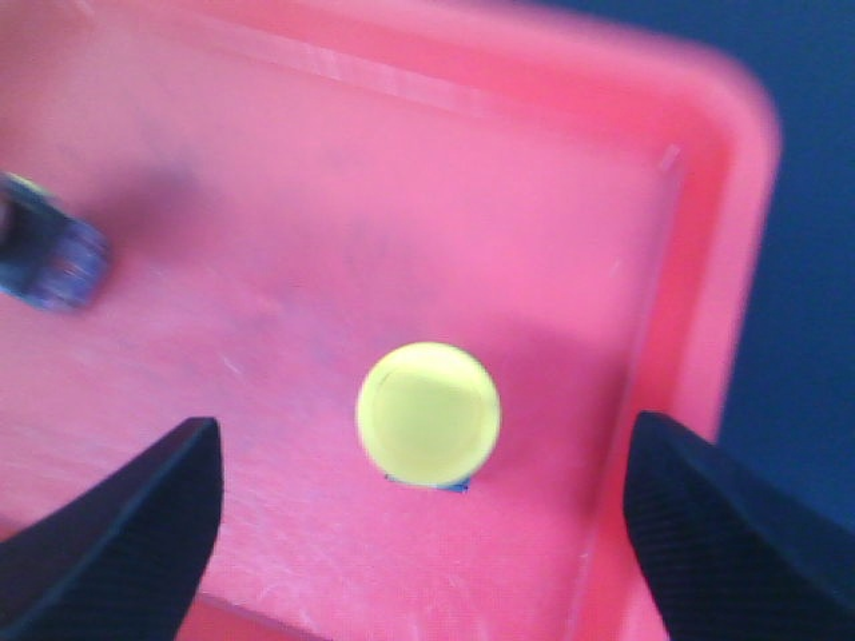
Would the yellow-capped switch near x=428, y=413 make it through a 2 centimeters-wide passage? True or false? false
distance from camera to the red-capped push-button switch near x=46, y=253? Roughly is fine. About 24 centimeters.
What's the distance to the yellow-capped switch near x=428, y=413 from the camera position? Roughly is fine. The camera is 19 centimeters from the yellow-capped switch near x=428, y=413.
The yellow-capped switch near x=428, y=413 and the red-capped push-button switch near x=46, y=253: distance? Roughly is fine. Straight line: 15 centimeters.
